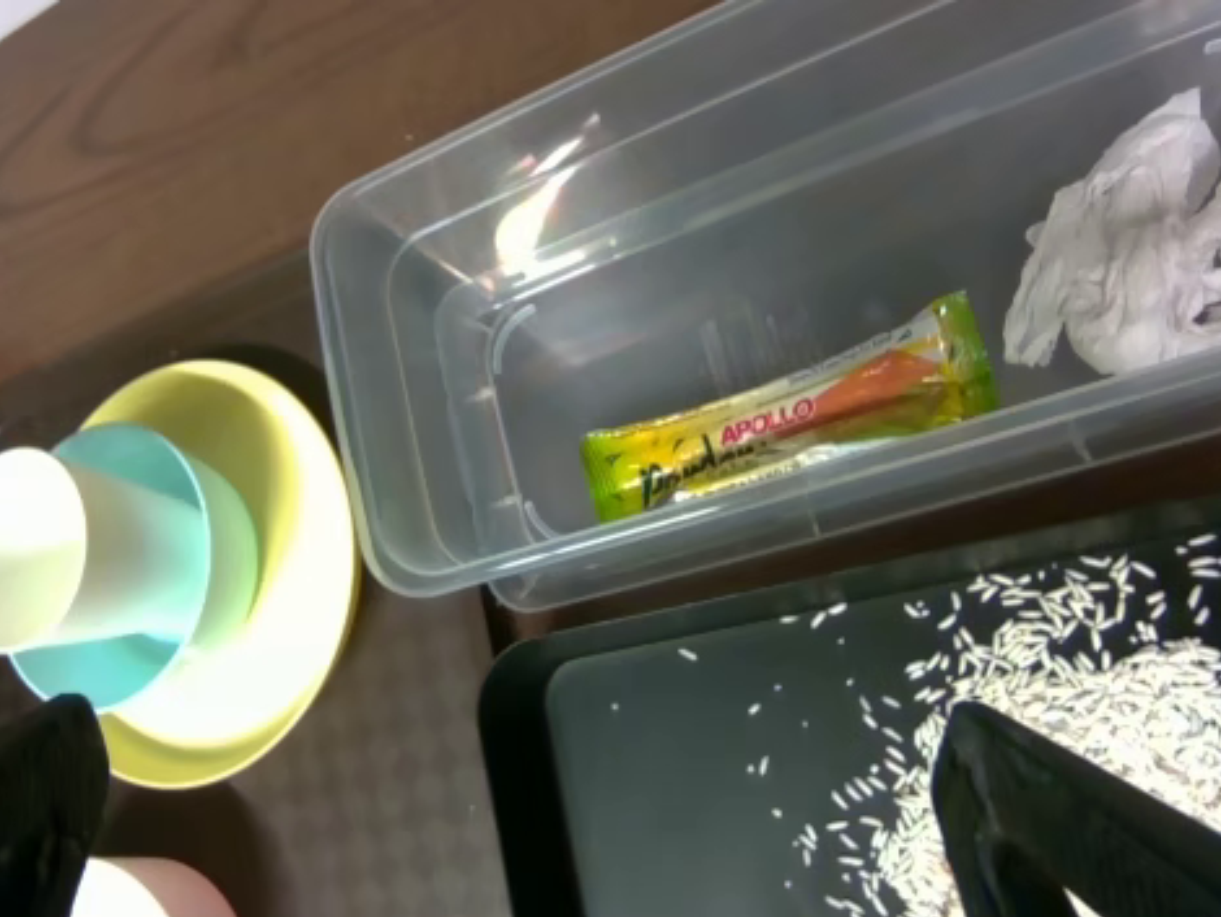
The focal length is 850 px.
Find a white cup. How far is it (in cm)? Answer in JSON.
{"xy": [76, 549], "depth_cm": 30.0}
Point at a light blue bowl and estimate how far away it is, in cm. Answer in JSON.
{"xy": [105, 671], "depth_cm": 35.4}
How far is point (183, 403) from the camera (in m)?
0.393
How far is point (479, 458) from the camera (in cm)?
33.9
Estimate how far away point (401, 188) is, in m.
0.264
